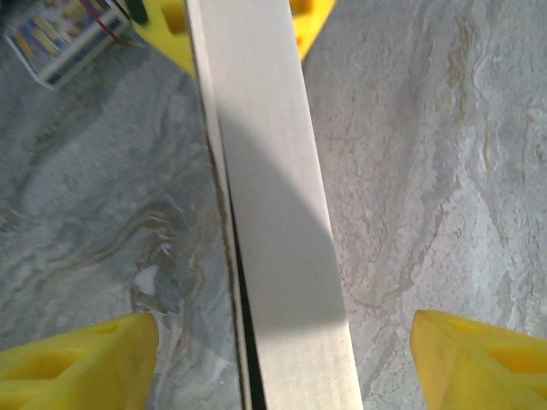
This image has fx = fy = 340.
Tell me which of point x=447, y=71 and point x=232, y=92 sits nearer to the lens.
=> point x=232, y=92
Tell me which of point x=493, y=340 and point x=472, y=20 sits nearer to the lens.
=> point x=493, y=340
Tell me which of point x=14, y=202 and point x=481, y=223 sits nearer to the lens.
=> point x=481, y=223
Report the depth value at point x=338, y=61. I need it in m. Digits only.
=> 0.244
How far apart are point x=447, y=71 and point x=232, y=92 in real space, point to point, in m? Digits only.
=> 0.195
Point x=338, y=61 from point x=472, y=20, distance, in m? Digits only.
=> 0.095
